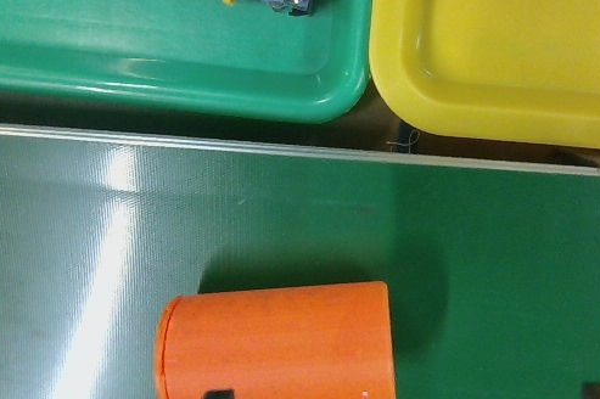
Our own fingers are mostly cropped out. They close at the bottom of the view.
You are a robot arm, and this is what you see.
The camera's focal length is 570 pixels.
you need to point at the green tray near x=72, y=21 - up or down in your camera picture? -> up
gripper to the orange cylinder move?? left right up down fwd back
Measure in inches. -> left 1.3 / up 0.0 / forward 1.2
Please tell me the depth of the green tray near x=72, y=21 as seen from the camera. Measure in inches. Number only. -> 10.5
Could you tell me how far to the left or right the green tray near x=72, y=21 is from the fingers? Measure in inches. -> left 5.9
